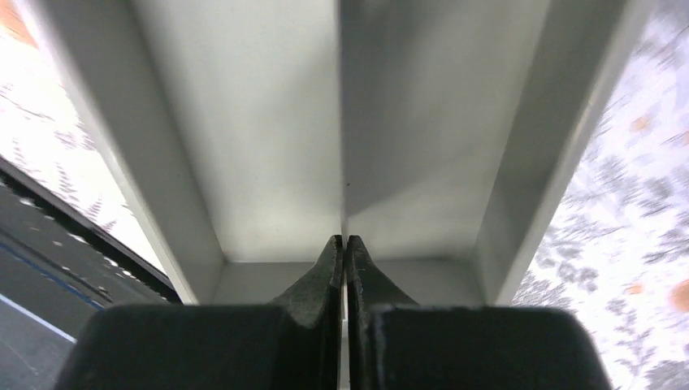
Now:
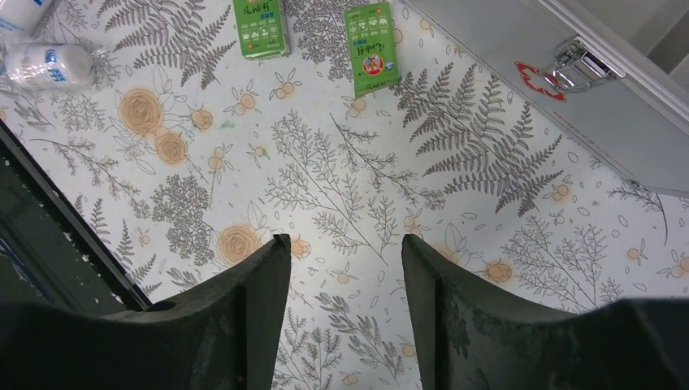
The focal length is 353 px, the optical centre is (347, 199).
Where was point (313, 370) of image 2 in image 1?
hidden
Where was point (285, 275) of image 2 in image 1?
on the gripper
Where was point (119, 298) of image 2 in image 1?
[80, 238]
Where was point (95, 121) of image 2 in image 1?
out of view
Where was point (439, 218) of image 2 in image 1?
hidden
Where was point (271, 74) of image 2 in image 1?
out of view
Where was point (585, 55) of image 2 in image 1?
out of view
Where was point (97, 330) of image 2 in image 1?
on the gripper
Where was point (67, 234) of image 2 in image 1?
out of view
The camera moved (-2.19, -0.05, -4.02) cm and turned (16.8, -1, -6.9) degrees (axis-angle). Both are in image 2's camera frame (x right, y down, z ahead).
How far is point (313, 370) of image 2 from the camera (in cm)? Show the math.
Same point in image 1: hidden, so can't triangulate
Depth ≈ 33.0 cm
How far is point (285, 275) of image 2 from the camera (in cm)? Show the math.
Same point in image 1: it moves with the camera, so can't triangulate
Depth ≈ 13.7 cm
